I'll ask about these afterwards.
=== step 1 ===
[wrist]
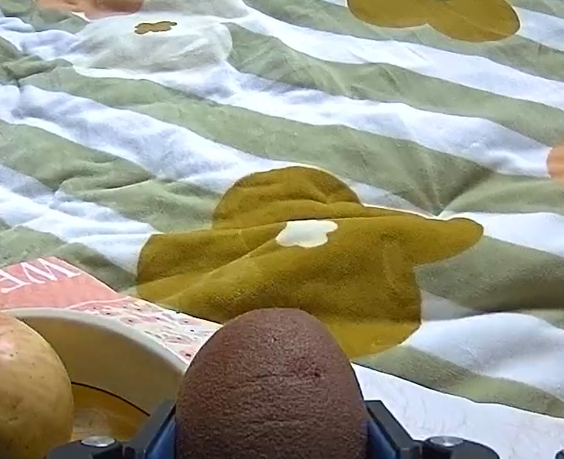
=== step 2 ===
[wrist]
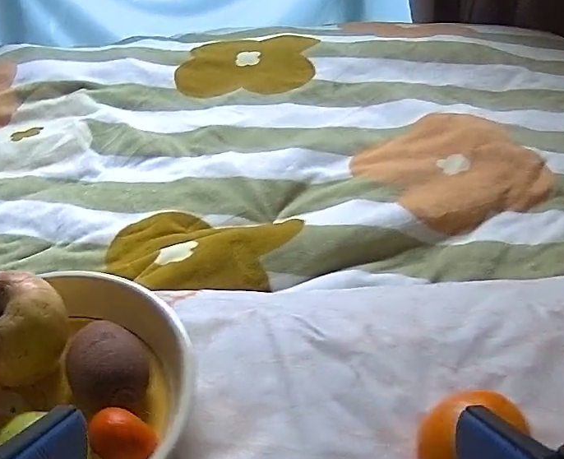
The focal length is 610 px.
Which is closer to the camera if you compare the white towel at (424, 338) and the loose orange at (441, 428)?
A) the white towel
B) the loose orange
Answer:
B) the loose orange
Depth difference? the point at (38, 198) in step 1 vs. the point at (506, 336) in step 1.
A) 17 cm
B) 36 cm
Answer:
A) 17 cm
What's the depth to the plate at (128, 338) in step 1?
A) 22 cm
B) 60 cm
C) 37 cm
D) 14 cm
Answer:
A) 22 cm
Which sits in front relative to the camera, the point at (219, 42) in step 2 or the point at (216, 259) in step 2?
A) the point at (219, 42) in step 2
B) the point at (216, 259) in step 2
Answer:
B) the point at (216, 259) in step 2
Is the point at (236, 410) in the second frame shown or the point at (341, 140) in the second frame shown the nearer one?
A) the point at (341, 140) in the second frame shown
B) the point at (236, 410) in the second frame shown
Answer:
B) the point at (236, 410) in the second frame shown
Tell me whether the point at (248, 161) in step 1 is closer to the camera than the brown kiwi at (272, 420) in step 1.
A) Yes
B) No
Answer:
B) No
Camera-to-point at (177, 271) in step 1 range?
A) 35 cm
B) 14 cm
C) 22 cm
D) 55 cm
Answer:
D) 55 cm
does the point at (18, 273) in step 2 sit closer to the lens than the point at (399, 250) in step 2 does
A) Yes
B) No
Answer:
A) Yes
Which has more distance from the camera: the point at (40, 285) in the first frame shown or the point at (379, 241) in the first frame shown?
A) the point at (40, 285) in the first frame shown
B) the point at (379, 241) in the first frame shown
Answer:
B) the point at (379, 241) in the first frame shown
